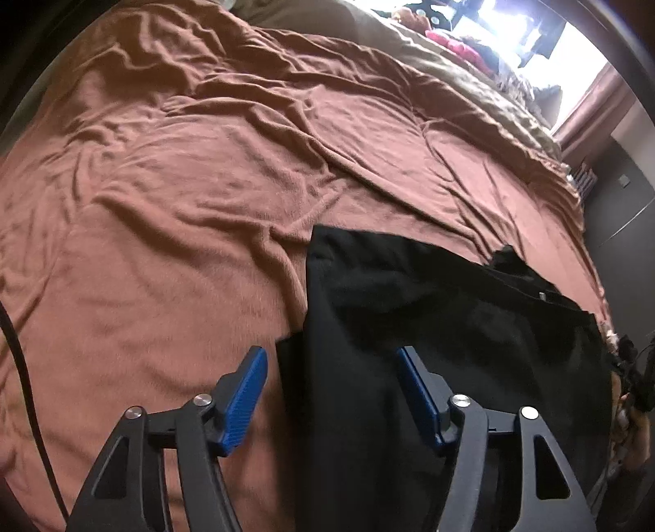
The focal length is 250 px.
(1) I want to know how far the spot at x=479, y=249 is from the camera.
A) 0.258 m
B) 0.121 m
Solution: A
(2) Compare the depth of the spot at x=325, y=468 and the spot at x=359, y=331. Which is farther?
A) the spot at x=325, y=468
B) the spot at x=359, y=331
Solution: B
(3) Depth of the spot at x=259, y=325 minus depth of the spot at x=373, y=403?
Solution: 0.022 m
(4) What's the depth of the spot at x=282, y=213 in this frame?
A) 0.413 m
B) 0.088 m
C) 0.191 m
Solution: C
(5) Estimate how far from the lens the spot at x=430, y=310 is.
A) 0.167 m
B) 0.089 m
Solution: A
